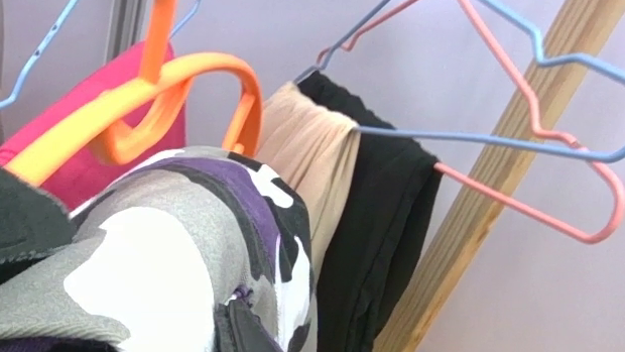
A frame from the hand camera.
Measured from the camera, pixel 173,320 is 10.7cm away.
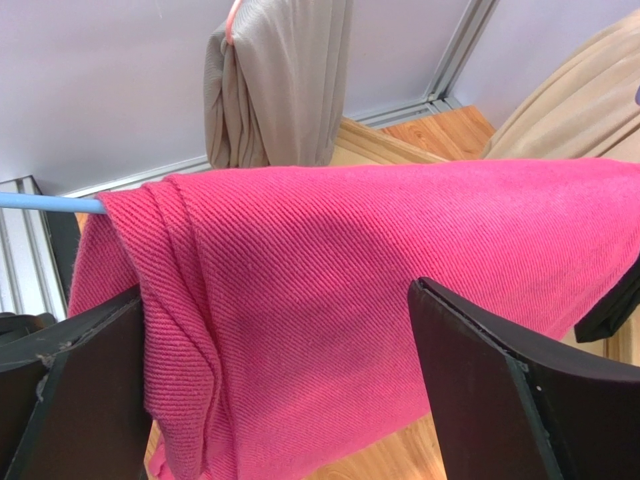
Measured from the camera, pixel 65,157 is 56.9cm away.
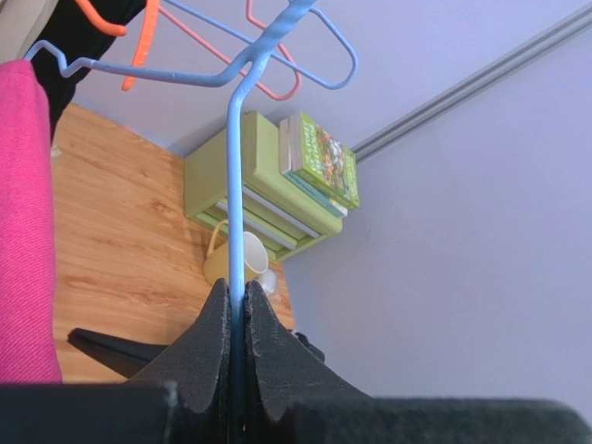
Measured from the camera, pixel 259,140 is 90.7cm away.
